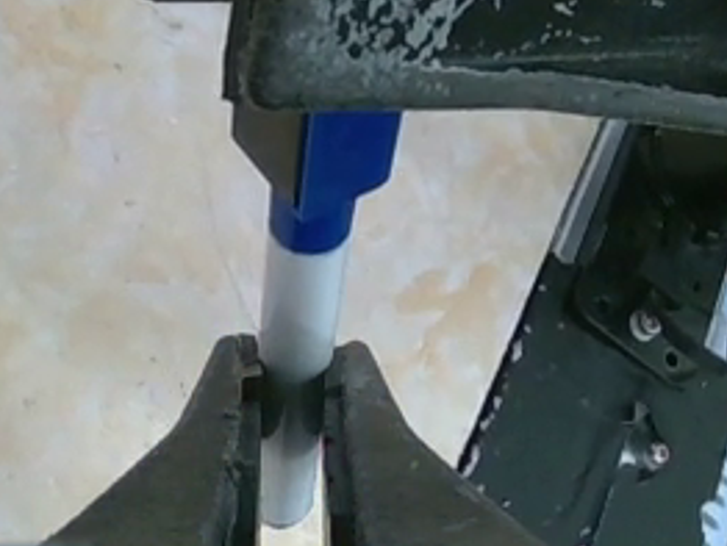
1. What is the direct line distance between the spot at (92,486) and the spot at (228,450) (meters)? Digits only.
0.252
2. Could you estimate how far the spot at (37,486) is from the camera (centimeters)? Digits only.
32.8
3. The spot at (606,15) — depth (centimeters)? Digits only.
9.4
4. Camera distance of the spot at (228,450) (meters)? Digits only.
0.102
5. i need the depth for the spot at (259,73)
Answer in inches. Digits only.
3.1
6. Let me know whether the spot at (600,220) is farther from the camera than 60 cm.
no
